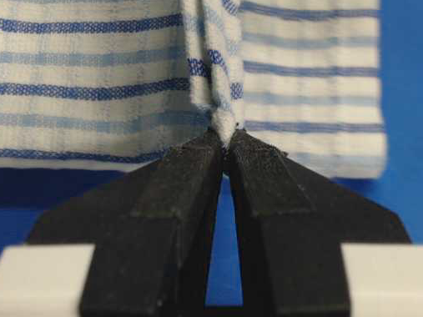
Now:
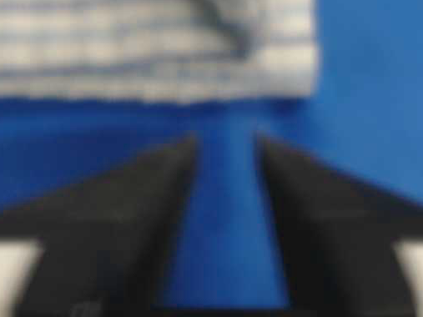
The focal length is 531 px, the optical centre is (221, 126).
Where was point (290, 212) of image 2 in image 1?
on the gripper
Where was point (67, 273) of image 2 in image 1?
on the gripper
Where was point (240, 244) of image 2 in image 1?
hidden
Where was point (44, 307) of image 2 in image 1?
on the gripper
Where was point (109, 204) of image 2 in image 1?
on the gripper
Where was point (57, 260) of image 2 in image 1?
on the gripper
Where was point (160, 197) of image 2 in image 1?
on the gripper
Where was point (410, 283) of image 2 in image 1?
on the gripper
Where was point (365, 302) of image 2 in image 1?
on the gripper
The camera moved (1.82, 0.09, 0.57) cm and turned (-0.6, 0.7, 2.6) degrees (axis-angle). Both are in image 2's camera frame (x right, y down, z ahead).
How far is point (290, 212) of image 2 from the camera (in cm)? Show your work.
Match in image 1: it moves with the camera, so can't triangulate
Depth ≈ 9.7 cm
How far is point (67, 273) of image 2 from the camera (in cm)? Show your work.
Match in image 1: it moves with the camera, so can't triangulate
Depth ≈ 7.1 cm
